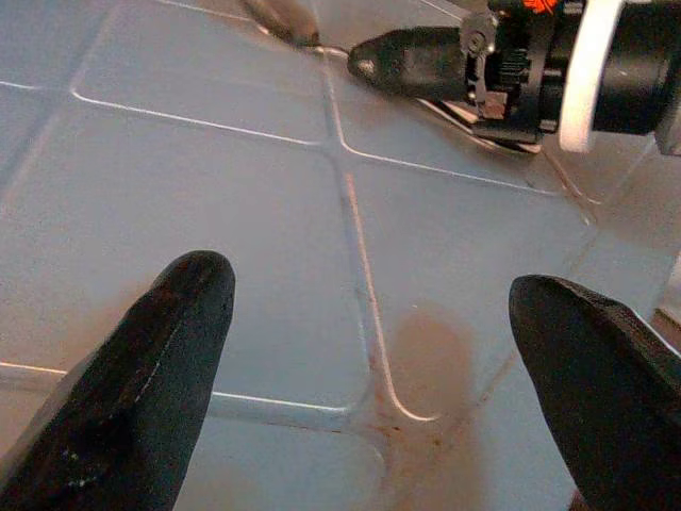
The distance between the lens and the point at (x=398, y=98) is 22.7 cm.
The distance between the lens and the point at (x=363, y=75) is 21.1 cm.
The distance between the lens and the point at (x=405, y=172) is 18.6 cm.
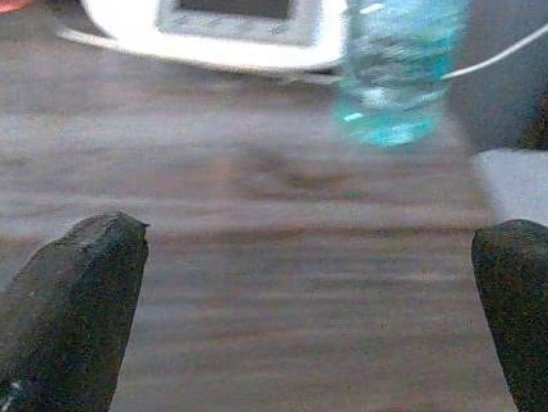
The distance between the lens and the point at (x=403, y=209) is 28.6 cm.
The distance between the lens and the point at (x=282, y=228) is 26.8 cm.
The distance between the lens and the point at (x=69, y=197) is 28.1 cm.
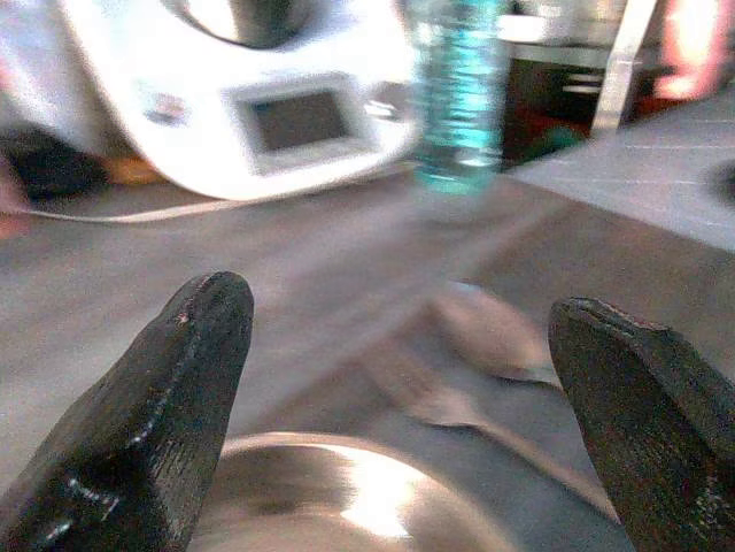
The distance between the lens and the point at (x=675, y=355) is 7.2 cm.
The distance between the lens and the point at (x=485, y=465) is 19.4 cm.
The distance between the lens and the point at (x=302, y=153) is 41.9 cm.
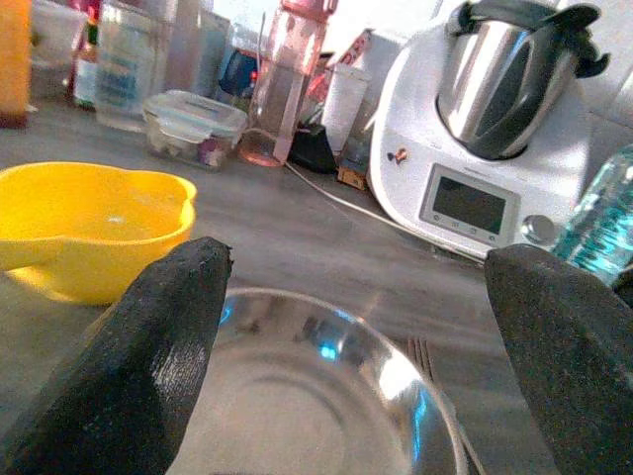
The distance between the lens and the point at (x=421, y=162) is 53.0 cm.
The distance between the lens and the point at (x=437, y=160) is 53.6 cm.
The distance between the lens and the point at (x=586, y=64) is 52.8 cm.
